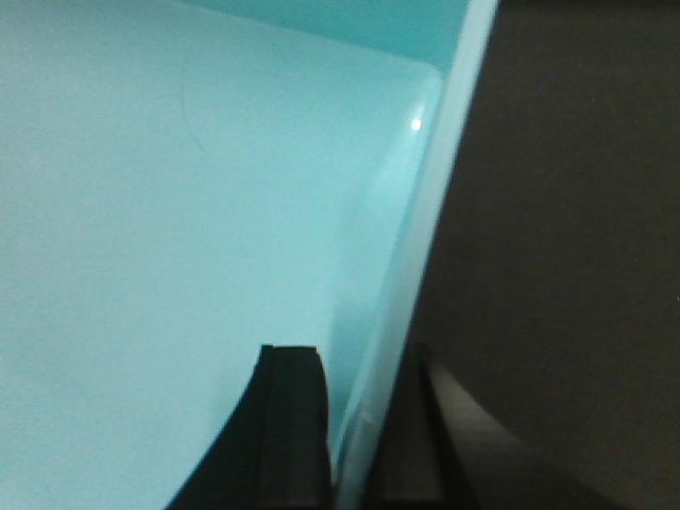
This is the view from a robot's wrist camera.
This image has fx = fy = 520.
depth from camera for point <260, 98>
A: 7.7 in B: 5.3 in
=> A
depth check: point <652, 124> beyond point <606, 339>?
A: No B: Yes
=> B
Is point <509, 100> located more distant from the camera compared to point <191, 468>?
A: No B: Yes
=> B
Could you estimate how far point <347, 475> is from the camera?
A: 6.2 in B: 1.8 in C: 1.0 in D: 3.3 in
=> D
Say the depth of point <198, 180>.
A: 7.6 in B: 13.2 in C: 2.5 in D: 4.3 in
=> A
